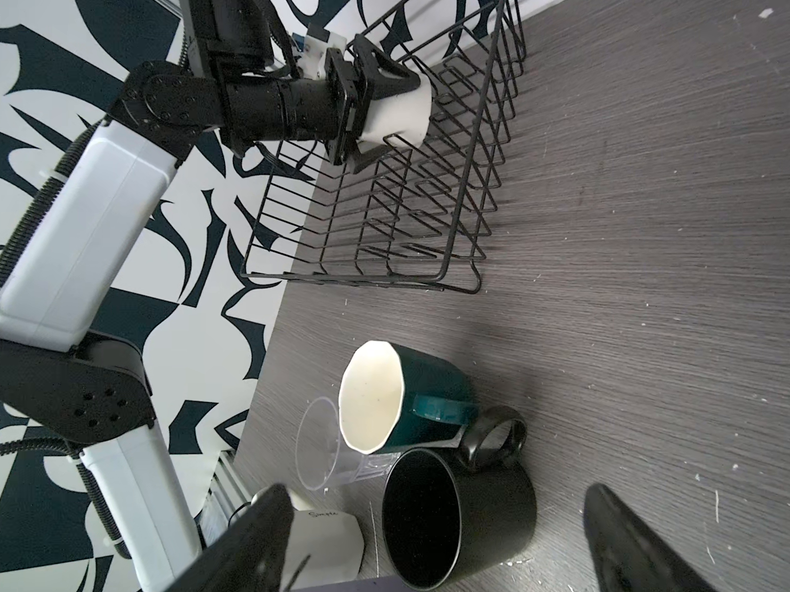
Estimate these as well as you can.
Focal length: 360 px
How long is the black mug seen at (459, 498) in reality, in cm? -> around 11.9 cm
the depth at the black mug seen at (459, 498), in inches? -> around 9.1 in
